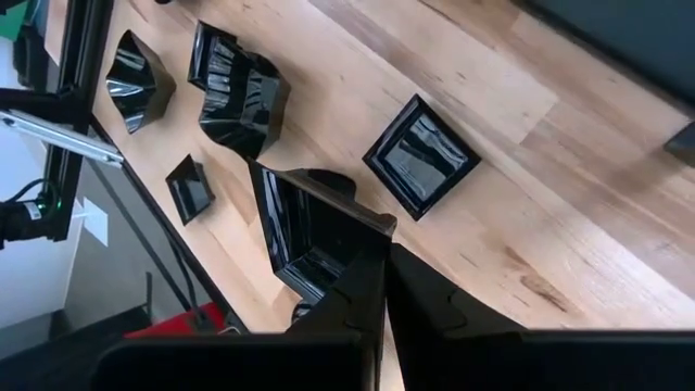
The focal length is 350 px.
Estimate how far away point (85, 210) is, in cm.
261.3
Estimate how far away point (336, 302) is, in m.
0.068
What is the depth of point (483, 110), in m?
0.225
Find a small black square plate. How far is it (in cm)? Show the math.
Position in the image: (420, 159)
Opposite edges: (387, 128), (448, 190)
Span in pixels = sqrt((448 - 387)^2 + (190 - 128)^2) = 87 px
Real span ≈ 6.1 cm
Depth = focal length * real span / span in pixels = 350 * 6.1 / 87 = 24.5 cm
